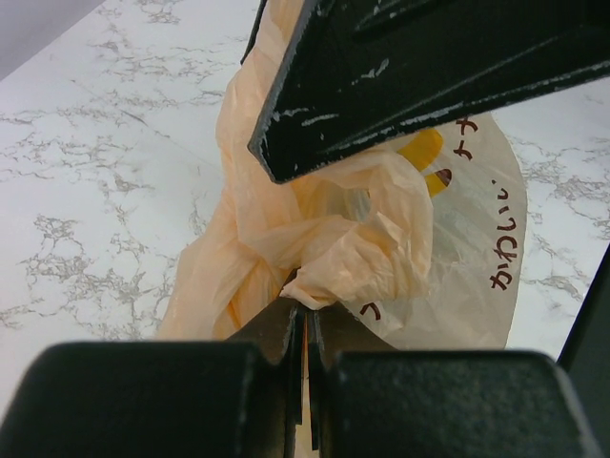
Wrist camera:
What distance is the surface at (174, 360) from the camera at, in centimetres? 3.4
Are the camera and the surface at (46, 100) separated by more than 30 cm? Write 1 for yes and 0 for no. 1
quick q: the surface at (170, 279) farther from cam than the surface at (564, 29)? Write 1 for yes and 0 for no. 1
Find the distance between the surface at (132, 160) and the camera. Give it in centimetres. 41.3
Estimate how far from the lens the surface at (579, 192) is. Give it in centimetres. 34.9
